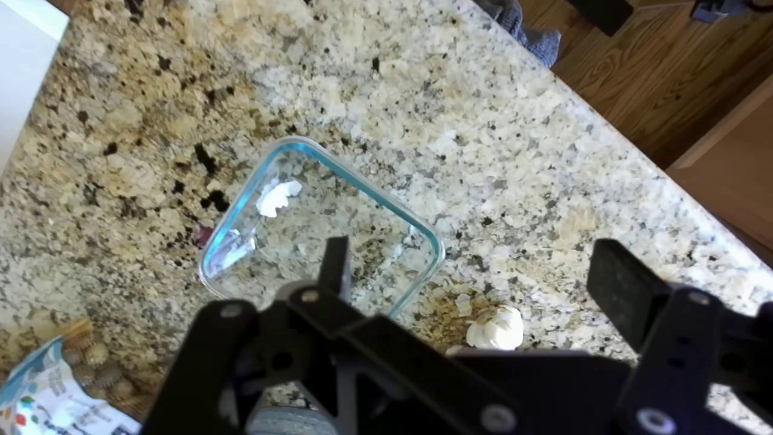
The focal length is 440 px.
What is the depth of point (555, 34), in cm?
48.3
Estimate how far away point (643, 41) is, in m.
1.189
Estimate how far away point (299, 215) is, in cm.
41.7
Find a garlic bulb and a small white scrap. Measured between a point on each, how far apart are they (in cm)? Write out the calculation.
Garlic bulb: at (495, 333), depth: about 40.4 cm
Small white scrap: at (272, 200), depth: about 40.4 cm
Difference in the image plane: about 23.7 cm
Depth difference = 40.4 - 40.4 = 0.0 cm
Total distance = sqrt(difference in the image plane^2 + depth difference^2) = sqrt(23.7^2 + 0.0^2) = 23.7 cm
